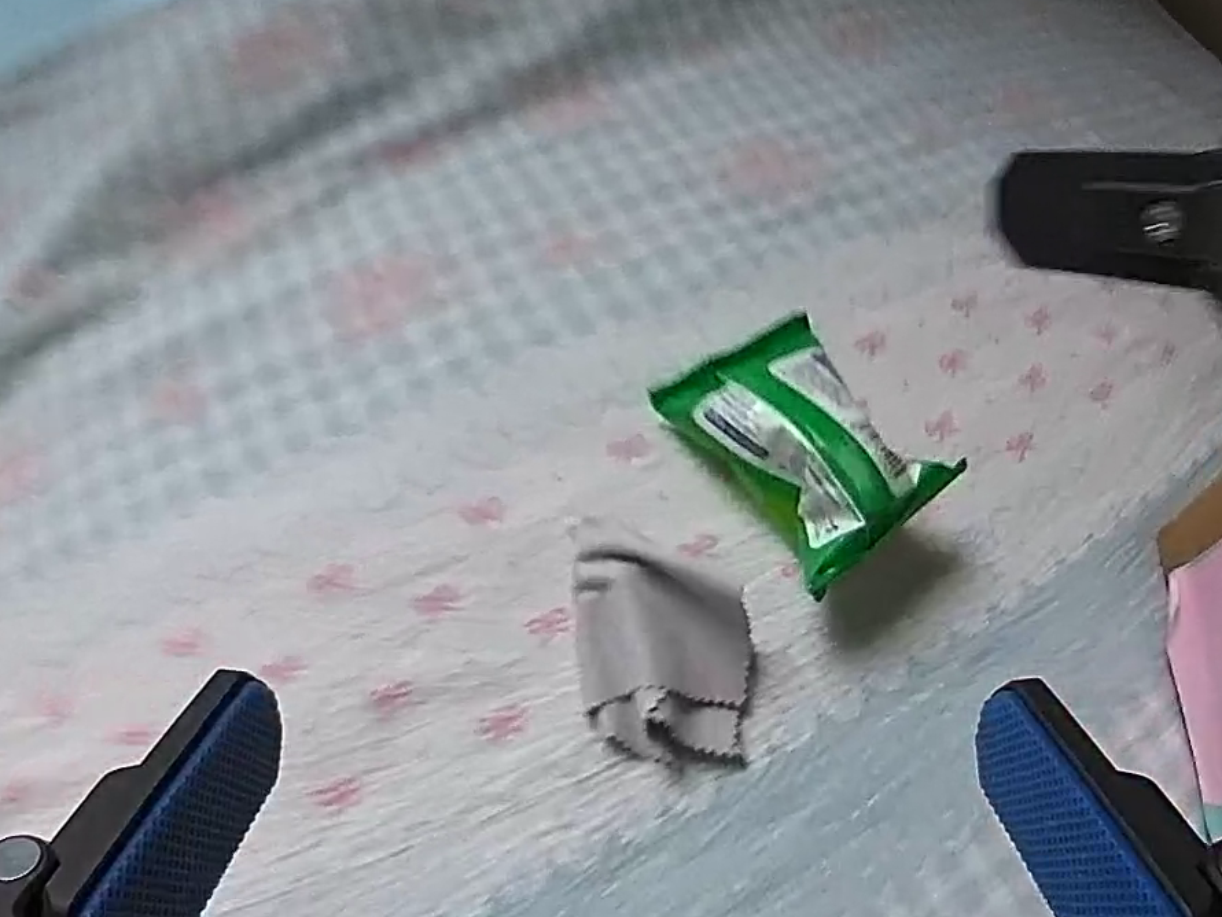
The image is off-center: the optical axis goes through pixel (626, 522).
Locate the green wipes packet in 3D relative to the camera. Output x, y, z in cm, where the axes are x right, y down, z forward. (5.9, 0.0, 28.6)
